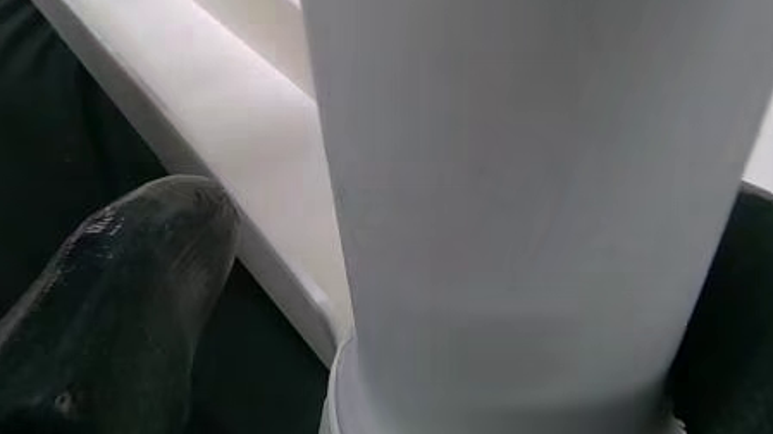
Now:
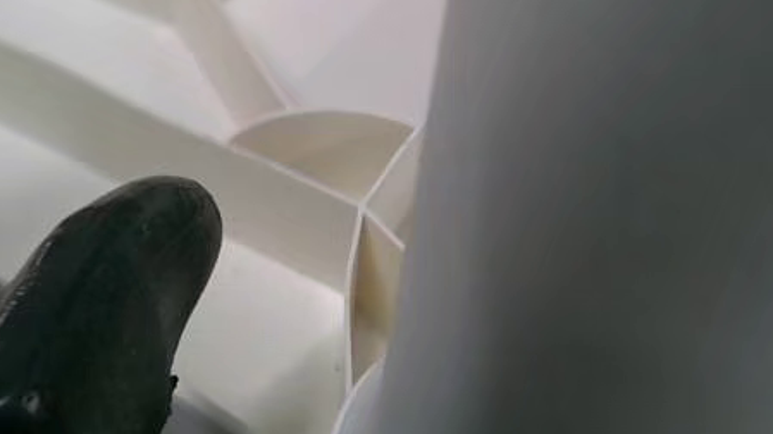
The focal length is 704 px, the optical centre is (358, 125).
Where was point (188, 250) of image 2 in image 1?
on the gripper
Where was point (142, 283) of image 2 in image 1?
on the gripper
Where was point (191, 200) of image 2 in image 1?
on the gripper
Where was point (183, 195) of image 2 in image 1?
on the gripper
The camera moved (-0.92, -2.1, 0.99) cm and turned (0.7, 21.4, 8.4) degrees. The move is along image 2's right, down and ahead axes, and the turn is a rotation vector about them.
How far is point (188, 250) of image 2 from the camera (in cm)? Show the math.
Same point in image 1: it moves with the camera, so can't triangulate
Estimated depth ≈ 8.5 cm
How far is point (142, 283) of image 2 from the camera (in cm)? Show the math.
Same point in image 1: it moves with the camera, so can't triangulate
Estimated depth ≈ 6.9 cm
